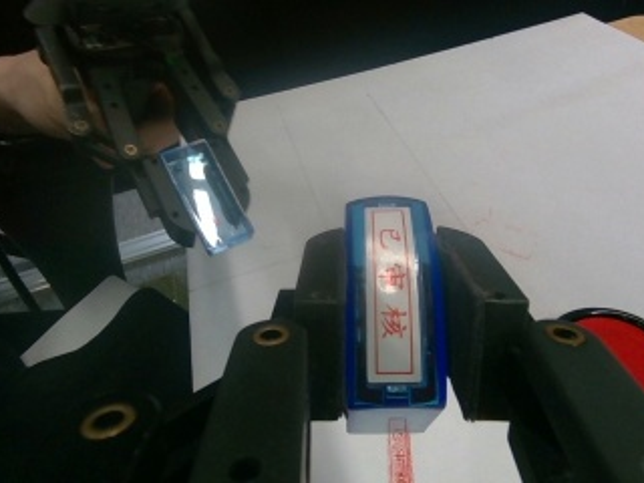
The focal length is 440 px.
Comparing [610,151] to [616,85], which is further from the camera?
[616,85]

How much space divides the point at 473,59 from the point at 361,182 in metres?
0.231

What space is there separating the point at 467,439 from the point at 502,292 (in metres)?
0.168

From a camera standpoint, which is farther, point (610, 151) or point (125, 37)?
point (610, 151)

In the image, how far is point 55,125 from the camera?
0.259 metres

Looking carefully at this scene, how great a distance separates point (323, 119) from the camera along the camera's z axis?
1.446 feet

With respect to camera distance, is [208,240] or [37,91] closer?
[208,240]

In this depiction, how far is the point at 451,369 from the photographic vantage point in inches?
3.35

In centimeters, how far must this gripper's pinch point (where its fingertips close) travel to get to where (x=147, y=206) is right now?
13.3

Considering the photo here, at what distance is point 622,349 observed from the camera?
21.3 centimetres

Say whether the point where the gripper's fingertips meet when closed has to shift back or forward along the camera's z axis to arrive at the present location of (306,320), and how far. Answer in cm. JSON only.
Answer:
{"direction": "back", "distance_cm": 3.6}

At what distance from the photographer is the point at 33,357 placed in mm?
370

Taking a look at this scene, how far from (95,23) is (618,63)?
1.525 ft

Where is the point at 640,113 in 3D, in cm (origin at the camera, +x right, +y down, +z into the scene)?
(27.9, -11.2, 36.2)

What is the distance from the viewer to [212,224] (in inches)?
8.04

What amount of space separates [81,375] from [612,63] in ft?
1.813

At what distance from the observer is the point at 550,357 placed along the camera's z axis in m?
0.063

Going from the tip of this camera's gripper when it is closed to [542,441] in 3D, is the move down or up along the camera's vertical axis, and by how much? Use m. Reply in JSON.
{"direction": "down", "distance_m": 0.024}

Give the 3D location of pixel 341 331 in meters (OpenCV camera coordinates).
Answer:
(0.003, 0.016, 0.076)

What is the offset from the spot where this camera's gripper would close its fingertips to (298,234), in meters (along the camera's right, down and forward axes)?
(-0.033, -0.012, 0.223)

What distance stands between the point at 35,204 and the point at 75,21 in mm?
226

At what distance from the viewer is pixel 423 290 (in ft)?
0.286

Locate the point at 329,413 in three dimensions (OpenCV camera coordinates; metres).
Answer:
(0.001, 0.031, 0.079)

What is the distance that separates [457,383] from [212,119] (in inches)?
7.17

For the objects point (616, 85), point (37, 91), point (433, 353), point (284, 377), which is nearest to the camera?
point (284, 377)

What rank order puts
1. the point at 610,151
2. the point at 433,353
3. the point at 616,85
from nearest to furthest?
1. the point at 433,353
2. the point at 610,151
3. the point at 616,85

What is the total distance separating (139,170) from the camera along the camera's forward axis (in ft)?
0.659
